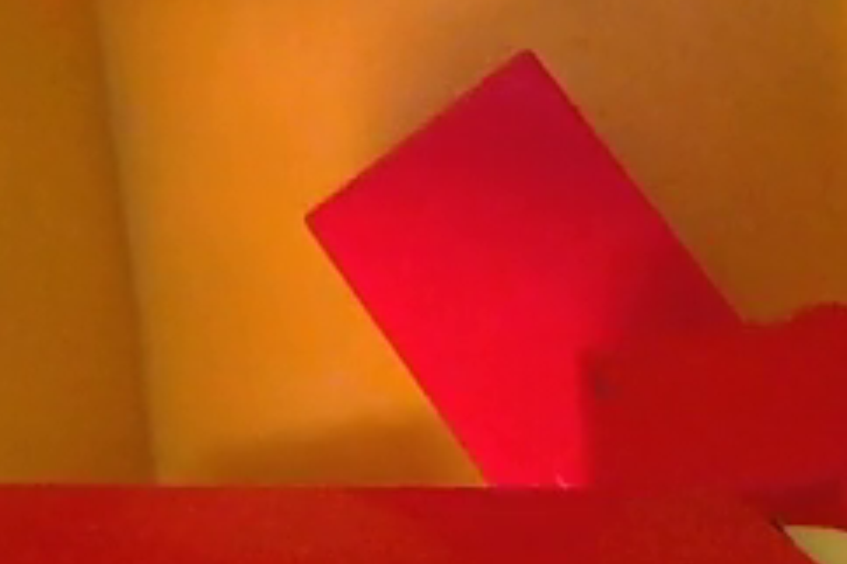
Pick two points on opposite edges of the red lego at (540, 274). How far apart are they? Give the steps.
True size ≈ 3.1 cm
Opposite edges: (413, 372), (641, 198)
Apparent size = √((641 − 413)² + (372 − 198)²) = 287 px
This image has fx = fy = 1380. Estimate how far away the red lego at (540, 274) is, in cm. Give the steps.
Depth = focal length × true size / apparent size = 1380 × 3.1 / 287 = 14.9 cm
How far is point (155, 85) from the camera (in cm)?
19.7
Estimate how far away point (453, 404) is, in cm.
15.0
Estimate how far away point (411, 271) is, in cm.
15.2
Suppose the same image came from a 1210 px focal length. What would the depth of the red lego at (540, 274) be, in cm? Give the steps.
Depth = focal length × true size / apparent size = 1210 × 3.1 / 287 = 13.1 cm
